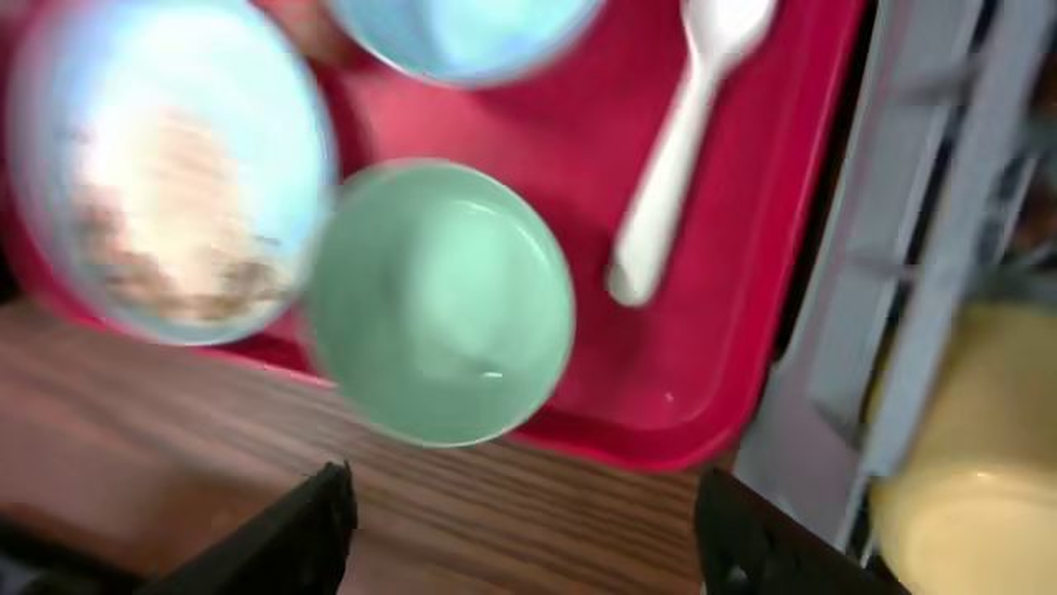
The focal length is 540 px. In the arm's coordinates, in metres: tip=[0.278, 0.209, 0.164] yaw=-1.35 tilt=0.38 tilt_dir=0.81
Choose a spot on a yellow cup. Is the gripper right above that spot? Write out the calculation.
Yellow cup: at (975, 480)
Where the gripper would land: (600, 329)
Error right in the image: about 0.100 m
Error up in the image: about -0.013 m
Image right, in the arm's axes = (cos(yaw), sin(yaw)) = (cos(-1.35), sin(-1.35)) = (0.219, -0.976)
Image up, in the arm's axes = (-sin(yaw), cos(yaw)) = (0.976, 0.219)
Move = error right * image right + error up * image up = 0.100 * (0.219, -0.976) + (-0.013) * (0.976, 0.219) = (0.009, -0.100) m
Goal = tip + move = (0.278, 0.209) + (0.009, -0.100) = (0.287, 0.109) m
Length of the move = sqrt(0.009^2 + (-0.100)^2) = 0.100 m
Lined up (within 0.02 m)? 0.100 >= 0.02, so no
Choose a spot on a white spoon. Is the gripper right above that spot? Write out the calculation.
White spoon: at (677, 141)
Where the gripper would land: (600, 329)
Error right in the image: about 0.031 m
Error up in the image: about 0.085 m
Image right, in the arm's axes = (cos(yaw), sin(yaw)) = (cos(-1.35), sin(-1.35)) = (0.219, -0.976)
Image up, in the arm's axes = (-sin(yaw), cos(yaw)) = (0.976, 0.219)
Move = error right * image right + error up * image up = 0.031 * (0.219, -0.976) + 0.085 * (0.976, 0.219) = (0.090, -0.012) m
Goal = tip + move = (0.278, 0.209) + (0.090, -0.012) = (0.368, 0.197) m
Length of the move = sqrt(0.090^2 + (-0.012)^2) = 0.091 m
Lined up (within 0.02 m)? 0.091 >= 0.02, so no
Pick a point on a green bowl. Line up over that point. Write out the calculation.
Green bowl: at (438, 298)
Where the gripper would land: (600, 329)
Error right in the image: about -0.080 m
Error up in the image: about 0.013 m
Image right, in the arm's axes = (cos(yaw), sin(yaw)) = (cos(-1.35), sin(-1.35)) = (0.219, -0.976)
Image up, in the arm's axes = (-sin(yaw), cos(yaw)) = (0.976, 0.219)
Move = error right * image right + error up * image up = -0.080 * (0.219, -0.976) + 0.013 * (0.976, 0.219) = (-0.005, 0.081) m
Goal = tip + move = (0.278, 0.209) + (-0.005, 0.081) = (0.273, 0.290) m
Length of the move = sqrt((-0.005)^2 + 0.081^2) = 0.081 m
Lined up before the move (within 0.02 m)? 0.081 >= 0.02, so no
